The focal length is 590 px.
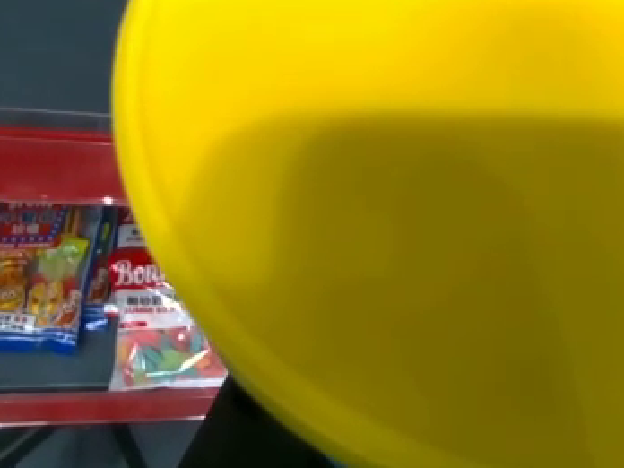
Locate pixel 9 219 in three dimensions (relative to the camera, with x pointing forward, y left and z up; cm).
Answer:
(74.4, 34.9, 1.5)

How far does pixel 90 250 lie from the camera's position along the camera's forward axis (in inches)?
29.06

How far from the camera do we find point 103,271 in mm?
729

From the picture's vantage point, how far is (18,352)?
686 millimetres

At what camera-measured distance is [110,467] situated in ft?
3.32

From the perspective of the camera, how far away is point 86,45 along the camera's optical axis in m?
0.36

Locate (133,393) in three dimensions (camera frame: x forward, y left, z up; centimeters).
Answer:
(67.9, 19.5, -17.8)

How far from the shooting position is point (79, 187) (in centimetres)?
33.6

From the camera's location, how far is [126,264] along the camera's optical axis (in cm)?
72.1

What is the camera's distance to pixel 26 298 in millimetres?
696

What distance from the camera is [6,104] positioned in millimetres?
330

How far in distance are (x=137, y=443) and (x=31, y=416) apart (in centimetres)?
37.3

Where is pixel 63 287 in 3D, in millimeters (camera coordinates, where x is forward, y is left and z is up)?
(708, 277, -63)
